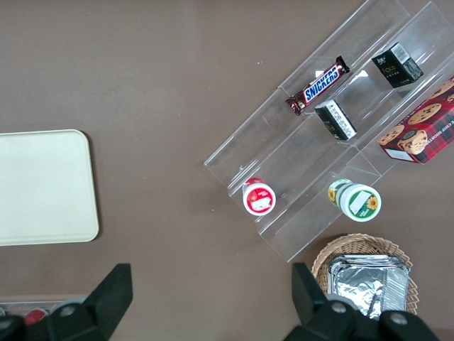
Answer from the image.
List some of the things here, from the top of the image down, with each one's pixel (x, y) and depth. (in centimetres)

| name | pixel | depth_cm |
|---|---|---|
| chocolate bar | [301, 100] | 50.9 |
| chocolate bar | [330, 112] | 42.7 |
| clear plastic tray | [297, 157] | 61.9 |
| white green lidded container | [360, 202] | 39.0 |
| wicker basket | [352, 244] | 63.3 |

